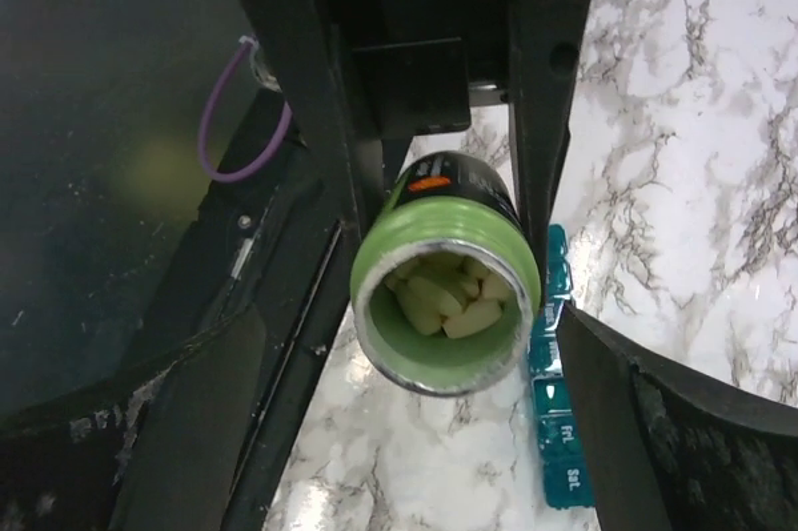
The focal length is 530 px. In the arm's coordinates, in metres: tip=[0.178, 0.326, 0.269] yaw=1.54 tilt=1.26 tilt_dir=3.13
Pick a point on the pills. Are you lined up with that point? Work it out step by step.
Pills: at (445, 304)
Where the gripper would land if it went straight down: (408, 325)
Offset right in the image ≈ 0.011 m
Offset up in the image ≈ 0.004 m
Image right, in the arm's axes = (cos(yaw), sin(yaw)) = (cos(1.54), sin(1.54)) = (0.031, 1.000)
Image up, in the arm's axes = (-sin(yaw), cos(yaw)) = (-1.000, 0.031)
Move = offset right × image right + offset up × image up = 0.011 × (0.031, 1.000) + 0.004 × (-1.000, 0.031) = (-0.004, 0.011) m
Target = tip + move = (0.178, 0.326) + (-0.004, 0.011) = (0.174, 0.337) m
Length of the move = √((-0.004)² + 0.011²) = 0.012 m
Lined up (within 0.02 m)? 0.012 < 0.02, so yes
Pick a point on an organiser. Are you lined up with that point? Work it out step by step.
Organiser: at (557, 399)
Where the gripper would land if it went straight down: (408, 325)
Offset right in the image ≈ 0.085 m
Offset up in the image ≈ 0.005 m, after correcting for the viewing angle (in raw pixels, the point is below the landing spot)
Image right, in the arm's axes = (cos(yaw), sin(yaw)) = (cos(1.54), sin(1.54)) = (0.031, 1.000)
Image up, in the arm's axes = (-sin(yaw), cos(yaw)) = (-1.000, 0.031)
Move = offset right × image right + offset up × image up = 0.085 × (0.031, 1.000) + 0.005 × (-1.000, 0.031) = (-0.002, 0.085) m
Target = tip + move = (0.178, 0.326) + (-0.002, 0.085) = (0.176, 0.411) m
Length of the move = √((-0.002)² + 0.085²) = 0.085 m
Lined up (within 0.02 m)? 0.085 ≥ 0.02, so no
